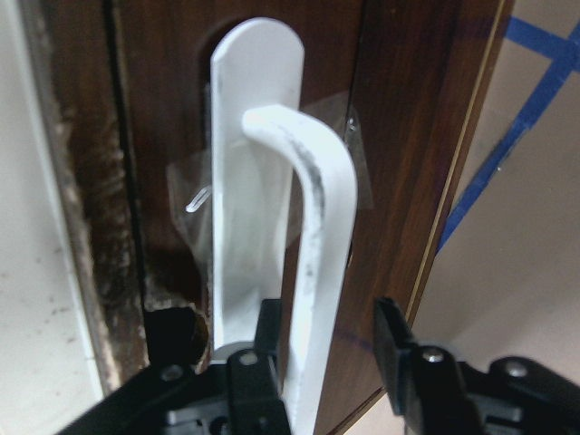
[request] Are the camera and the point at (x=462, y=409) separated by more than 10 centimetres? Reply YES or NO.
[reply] NO
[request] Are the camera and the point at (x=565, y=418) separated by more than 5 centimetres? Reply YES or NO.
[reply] YES
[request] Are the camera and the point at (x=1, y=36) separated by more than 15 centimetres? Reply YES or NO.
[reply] NO
